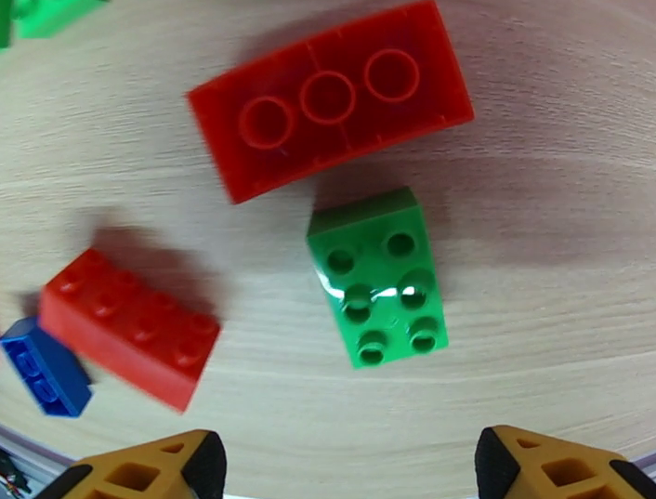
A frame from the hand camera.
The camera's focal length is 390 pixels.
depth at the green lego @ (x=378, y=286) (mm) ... 104
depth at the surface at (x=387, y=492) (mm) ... 182
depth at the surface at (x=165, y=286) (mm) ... 134
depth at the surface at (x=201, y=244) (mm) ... 127
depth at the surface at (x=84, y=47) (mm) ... 100
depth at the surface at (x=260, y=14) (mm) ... 97
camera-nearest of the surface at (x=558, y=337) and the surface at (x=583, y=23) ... surface at (x=583, y=23)
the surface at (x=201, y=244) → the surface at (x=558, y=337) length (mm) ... 141
